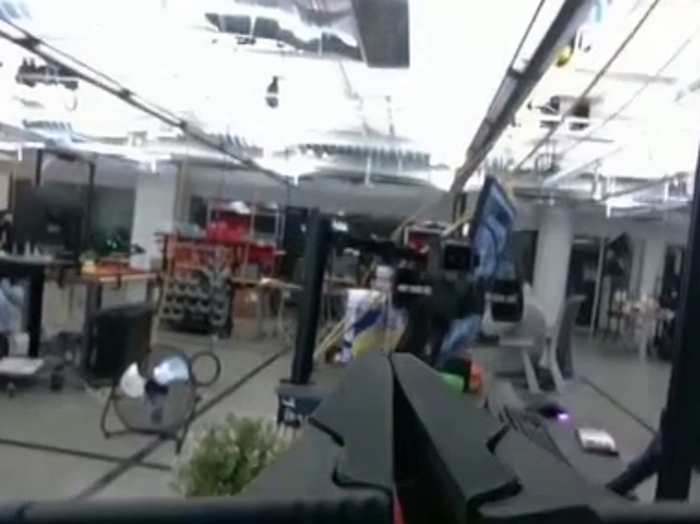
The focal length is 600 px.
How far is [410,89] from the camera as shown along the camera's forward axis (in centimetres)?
455.4

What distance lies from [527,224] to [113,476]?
10.879 ft

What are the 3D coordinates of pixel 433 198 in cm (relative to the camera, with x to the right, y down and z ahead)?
(66.1, -50.8, 481.8)

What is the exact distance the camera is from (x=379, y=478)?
0.062 metres

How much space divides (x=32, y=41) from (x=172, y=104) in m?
1.075

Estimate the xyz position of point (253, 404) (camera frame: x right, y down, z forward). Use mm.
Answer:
(-589, 876, 3632)

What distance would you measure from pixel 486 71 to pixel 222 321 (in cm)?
274.0

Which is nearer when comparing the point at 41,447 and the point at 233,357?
the point at 41,447

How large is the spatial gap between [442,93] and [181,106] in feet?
6.673

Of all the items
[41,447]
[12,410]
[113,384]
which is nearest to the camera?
[41,447]

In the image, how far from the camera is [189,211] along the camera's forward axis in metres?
4.889

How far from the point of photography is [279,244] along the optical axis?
486.1 cm

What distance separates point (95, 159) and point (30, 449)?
2672 millimetres

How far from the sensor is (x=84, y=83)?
4.670m

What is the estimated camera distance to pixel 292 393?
1346 mm

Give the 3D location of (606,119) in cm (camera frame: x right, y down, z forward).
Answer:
(186.3, -103.9, 437.5)

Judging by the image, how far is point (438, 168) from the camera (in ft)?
15.526

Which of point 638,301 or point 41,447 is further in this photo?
point 638,301

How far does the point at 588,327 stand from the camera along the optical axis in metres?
4.470

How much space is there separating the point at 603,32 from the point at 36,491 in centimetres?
391.9

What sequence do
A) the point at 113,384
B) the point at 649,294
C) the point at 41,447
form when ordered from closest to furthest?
1. the point at 41,447
2. the point at 113,384
3. the point at 649,294

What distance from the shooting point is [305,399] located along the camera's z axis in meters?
1.327

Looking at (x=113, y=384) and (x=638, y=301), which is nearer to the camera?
(x=113, y=384)
